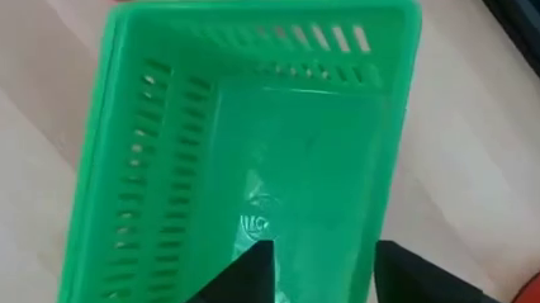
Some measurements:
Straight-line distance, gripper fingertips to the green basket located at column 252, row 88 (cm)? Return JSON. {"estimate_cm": 11.3}
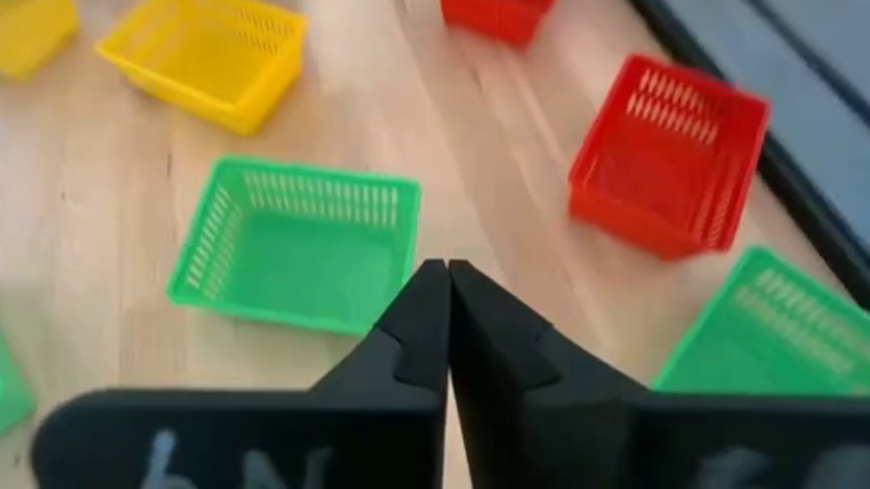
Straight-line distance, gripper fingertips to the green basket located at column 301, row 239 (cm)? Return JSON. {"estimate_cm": 30.7}
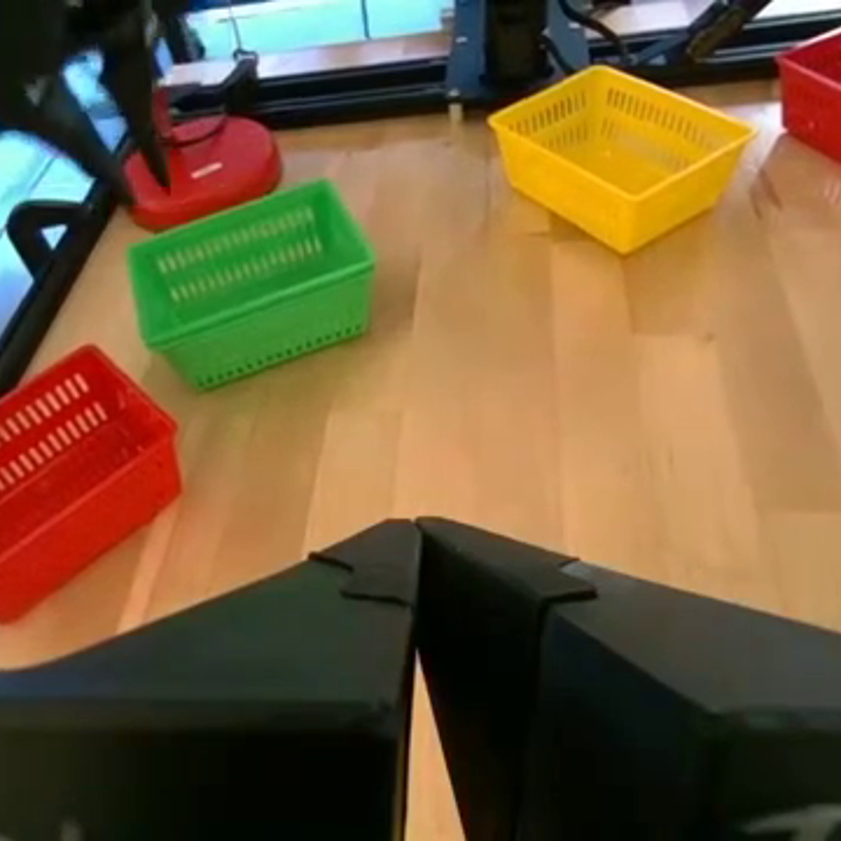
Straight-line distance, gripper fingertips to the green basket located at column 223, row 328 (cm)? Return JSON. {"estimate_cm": 40.0}
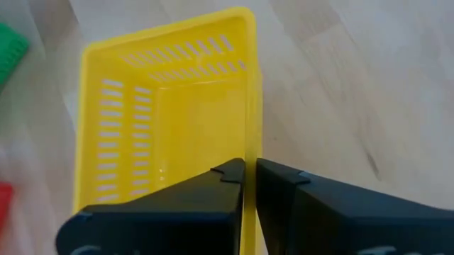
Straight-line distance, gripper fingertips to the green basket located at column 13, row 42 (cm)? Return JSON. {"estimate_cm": 30.1}
